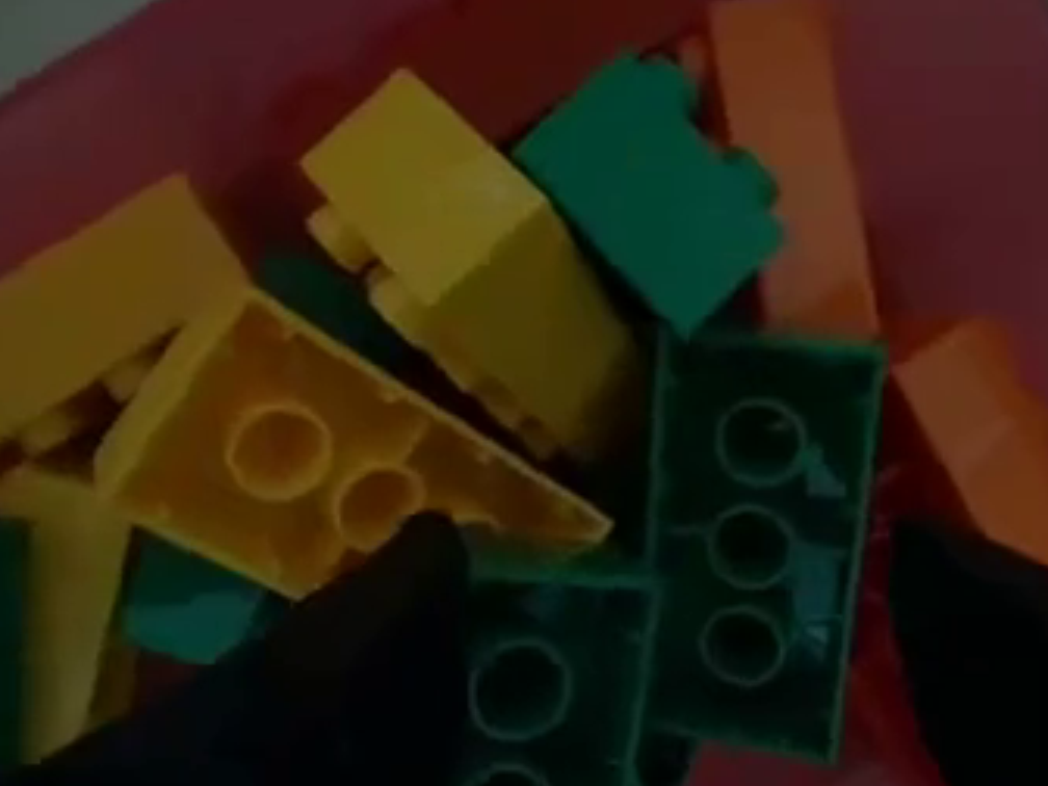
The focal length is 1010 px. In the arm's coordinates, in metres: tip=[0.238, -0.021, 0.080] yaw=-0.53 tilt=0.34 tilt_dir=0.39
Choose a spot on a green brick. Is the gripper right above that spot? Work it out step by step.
Green brick: at (765, 403)
Going straight down, the gripper lands at: (623, 508)
Offset right in the picture ≈ 0.020 m
Offset up in the picture ≈ 0.014 m
Picture right, in the arm's axes = (cos(yaw), sin(yaw)) = (cos(-0.53), sin(-0.53)) = (0.863, -0.506)
Picture up, in the arm's axes = (-sin(yaw), cos(yaw)) = (0.506, 0.863)
Move = offset right × picture right + offset up × picture up = 0.020 × (0.863, -0.506) + 0.014 × (0.506, 0.863) = (0.024, 0.002) m
New position = tip + move = (0.238, -0.021) + (0.024, 0.002) = (0.262, -0.019) m
Length of the move = √(0.024² + 0.002²) = 0.024 m
Lined up (within 0.02 m)? 0.024 ≥ 0.02, so no
